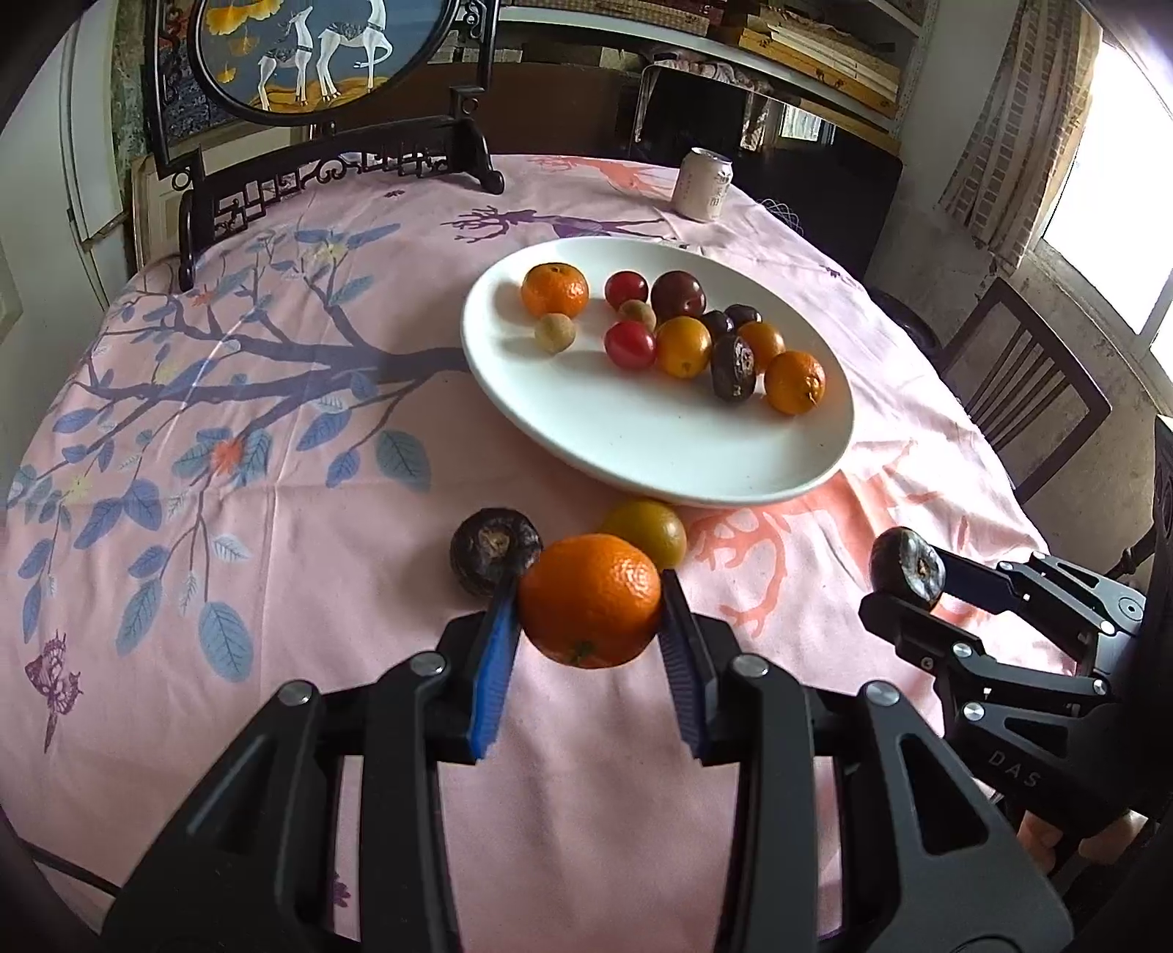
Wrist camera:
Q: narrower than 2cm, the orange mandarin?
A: No.
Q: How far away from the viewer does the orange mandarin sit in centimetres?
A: 10.1cm or so.
